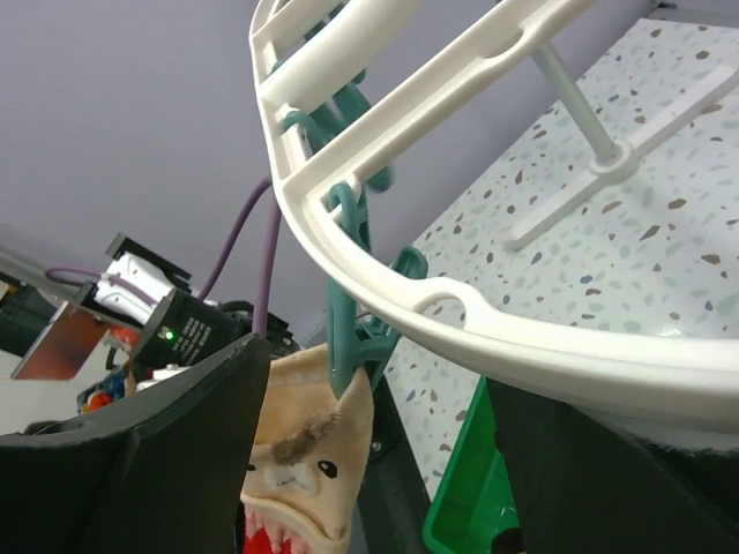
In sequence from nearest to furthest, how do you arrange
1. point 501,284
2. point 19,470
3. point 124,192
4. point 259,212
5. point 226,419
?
1. point 19,470
2. point 226,419
3. point 501,284
4. point 124,192
5. point 259,212

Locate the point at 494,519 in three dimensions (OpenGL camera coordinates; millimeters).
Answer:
(128, -261, -498)

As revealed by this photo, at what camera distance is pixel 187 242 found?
809 millimetres

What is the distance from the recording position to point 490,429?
0.535 meters

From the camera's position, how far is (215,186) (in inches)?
30.24

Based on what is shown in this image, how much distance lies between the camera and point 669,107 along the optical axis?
0.598m

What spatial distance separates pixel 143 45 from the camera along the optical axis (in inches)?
25.01

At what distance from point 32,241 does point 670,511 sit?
0.927m

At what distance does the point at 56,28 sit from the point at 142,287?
41.4 cm

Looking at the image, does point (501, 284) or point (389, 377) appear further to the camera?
point (389, 377)

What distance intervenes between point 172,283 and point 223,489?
51.4cm

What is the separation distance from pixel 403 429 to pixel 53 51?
0.719 metres

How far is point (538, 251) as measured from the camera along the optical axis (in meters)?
0.656

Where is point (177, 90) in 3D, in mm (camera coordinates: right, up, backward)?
(-303, 291, -677)

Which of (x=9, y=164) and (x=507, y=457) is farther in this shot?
(x=9, y=164)

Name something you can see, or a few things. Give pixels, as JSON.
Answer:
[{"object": "teal clip", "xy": [352, 335]}, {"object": "hanger", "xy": [520, 347]}]

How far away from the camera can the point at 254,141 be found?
29.31 inches

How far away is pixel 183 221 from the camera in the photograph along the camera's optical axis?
2.581 ft
